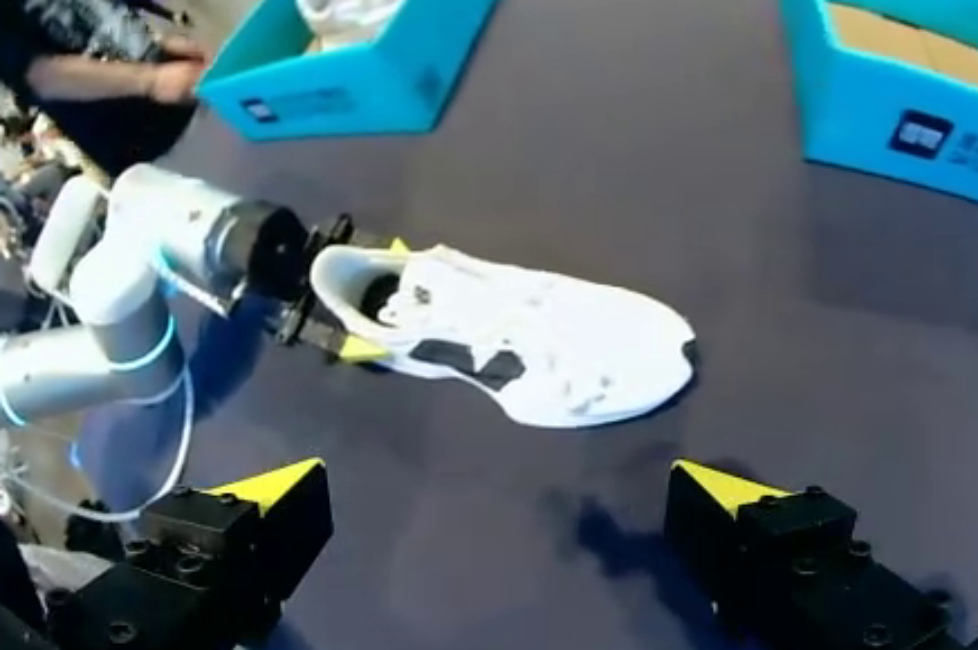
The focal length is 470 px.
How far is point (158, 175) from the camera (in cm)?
40.7
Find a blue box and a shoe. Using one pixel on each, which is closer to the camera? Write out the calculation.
Blue box: at (386, 84), depth ≈ 45.9 cm
Shoe: at (566, 350), depth ≈ 30.7 cm
Depths: 30.7 < 45.9
Answer: shoe
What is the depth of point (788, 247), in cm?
35.0
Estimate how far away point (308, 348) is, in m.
0.467
